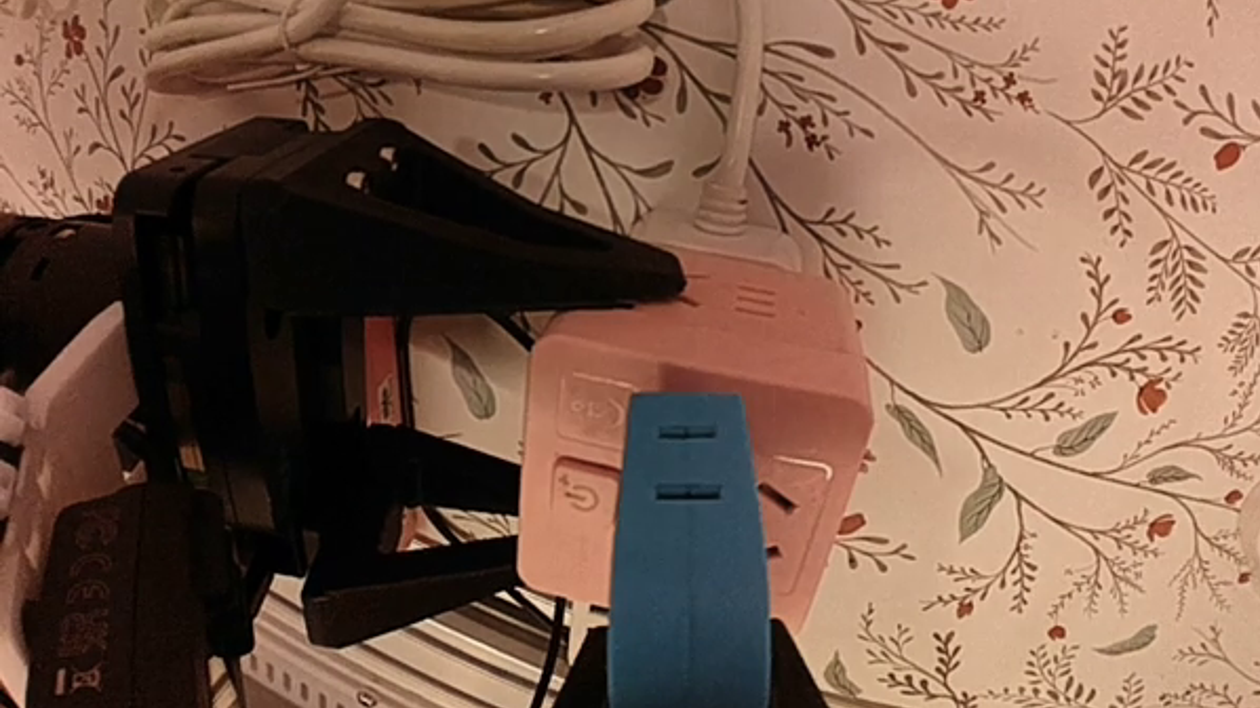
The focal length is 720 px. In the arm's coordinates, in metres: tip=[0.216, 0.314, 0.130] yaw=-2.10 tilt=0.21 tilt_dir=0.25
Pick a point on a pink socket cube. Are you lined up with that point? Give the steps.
Pink socket cube: at (765, 333)
Going straight down, the gripper lands at: (744, 347)
Gap right in the image ≈ 0.008 m
Gap up in the image ≈ 0.030 m
Image right, in the arm's axes = (cos(yaw), sin(yaw)) = (cos(-2.10), sin(-2.10)) = (-0.505, -0.863)
Image up, in the arm's axes = (-sin(yaw), cos(yaw)) = (0.863, -0.505)
Move = gap right × image right + gap up × image up = 0.008 × (-0.505, -0.863) + 0.030 × (0.863, -0.505) = (0.022, -0.022) m
Goal = tip + move = (0.216, 0.314) + (0.022, -0.022) = (0.238, 0.292) m
Distance to move = √(0.022² + (-0.022)²) = 0.031 m
Lined up (within 0.02 m)? 0.031 ≥ 0.02, so no
